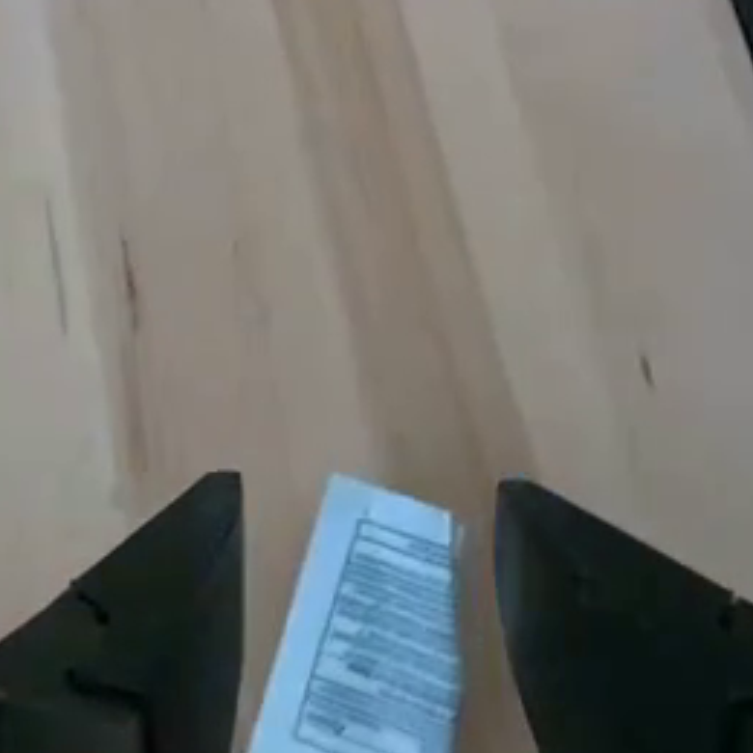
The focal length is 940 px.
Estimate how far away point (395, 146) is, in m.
0.18
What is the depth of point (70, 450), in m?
0.16
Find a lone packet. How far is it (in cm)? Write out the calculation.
Location: (363, 661)
Endpoints: (283, 630), (462, 679)
Size in pixels = √((462 − 283)² + (679 − 630)²) = 186 px
Real size ≈ 3.0 cm
Depth = focal length × real size ÷ size in pixels = 940 × 3.0 ÷ 186 = 15.2 cm
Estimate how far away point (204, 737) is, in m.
0.08
